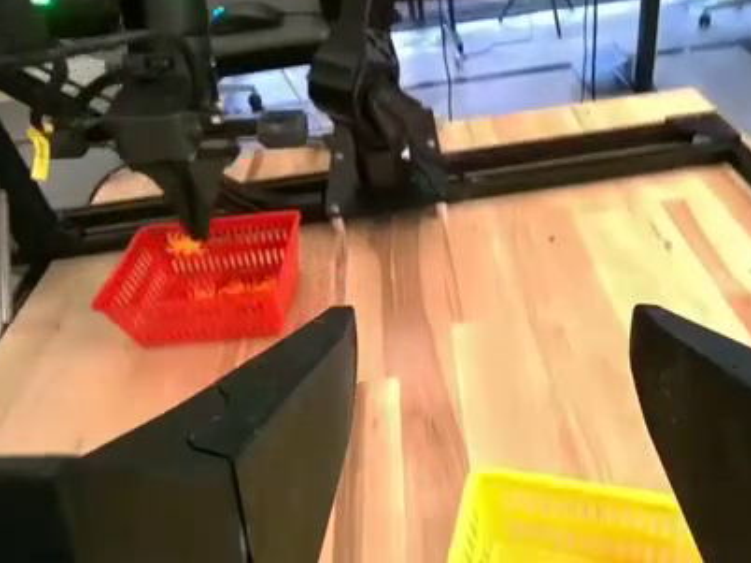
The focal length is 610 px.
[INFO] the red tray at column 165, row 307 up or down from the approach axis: Down.
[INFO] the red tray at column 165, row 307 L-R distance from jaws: 23.2 cm left.
